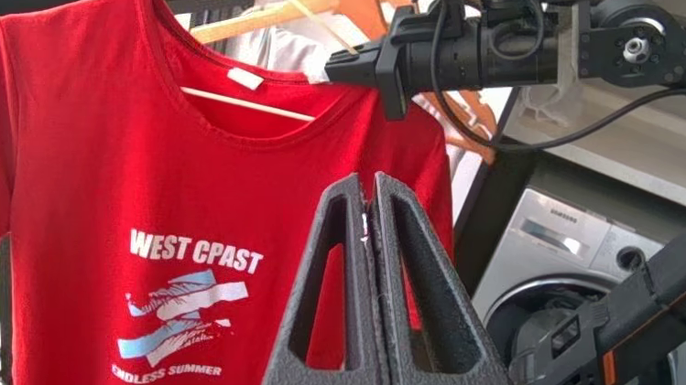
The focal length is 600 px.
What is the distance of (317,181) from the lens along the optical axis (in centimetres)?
63.7

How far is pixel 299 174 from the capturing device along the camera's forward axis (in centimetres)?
64.1

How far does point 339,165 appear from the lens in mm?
636

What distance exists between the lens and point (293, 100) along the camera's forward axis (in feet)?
2.020

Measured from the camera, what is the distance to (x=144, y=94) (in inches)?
22.67

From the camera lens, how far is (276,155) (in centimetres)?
62.8

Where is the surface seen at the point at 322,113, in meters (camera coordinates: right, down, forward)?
(-0.023, -0.080, 0.618)

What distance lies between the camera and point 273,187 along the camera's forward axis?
0.632 metres

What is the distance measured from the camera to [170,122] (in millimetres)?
579

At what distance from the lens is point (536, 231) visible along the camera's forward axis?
1.532m
